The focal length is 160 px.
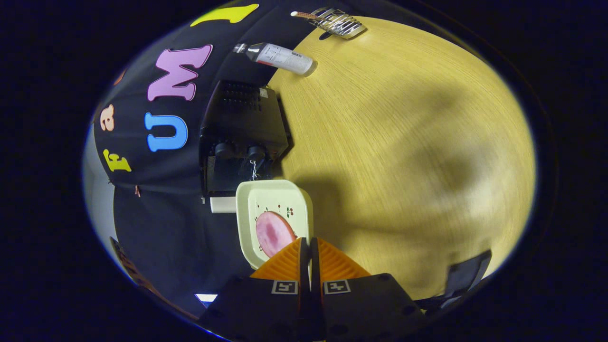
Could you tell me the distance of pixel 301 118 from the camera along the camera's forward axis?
320mm

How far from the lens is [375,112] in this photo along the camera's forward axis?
177 mm

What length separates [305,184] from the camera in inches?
12.53

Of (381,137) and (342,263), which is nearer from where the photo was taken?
(342,263)

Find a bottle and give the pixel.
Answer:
(280,57)

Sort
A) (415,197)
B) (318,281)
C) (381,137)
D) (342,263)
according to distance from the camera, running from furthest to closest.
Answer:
(381,137) → (415,197) → (342,263) → (318,281)

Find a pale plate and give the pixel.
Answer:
(273, 194)

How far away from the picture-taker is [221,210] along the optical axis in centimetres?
69.3

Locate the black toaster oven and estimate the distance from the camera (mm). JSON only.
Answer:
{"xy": [240, 133], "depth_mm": 248}

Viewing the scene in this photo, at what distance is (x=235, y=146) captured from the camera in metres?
0.259

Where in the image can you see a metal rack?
(339, 23)

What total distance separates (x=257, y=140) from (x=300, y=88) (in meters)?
0.191

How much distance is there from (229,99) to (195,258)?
3.495 feet

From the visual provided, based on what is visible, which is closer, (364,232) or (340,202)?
(364,232)

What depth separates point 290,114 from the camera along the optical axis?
14.05 inches

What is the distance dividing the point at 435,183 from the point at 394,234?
0.088m

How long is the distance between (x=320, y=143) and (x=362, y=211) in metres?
0.150

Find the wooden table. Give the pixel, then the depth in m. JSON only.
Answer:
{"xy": [403, 142], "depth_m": 0.151}

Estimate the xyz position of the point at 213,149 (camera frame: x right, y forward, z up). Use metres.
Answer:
(-0.174, 0.244, 0.059)

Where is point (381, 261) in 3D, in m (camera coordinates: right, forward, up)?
(0.102, 0.171, -0.136)

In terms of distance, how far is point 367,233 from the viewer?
7.69 inches

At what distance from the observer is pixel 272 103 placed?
345 mm
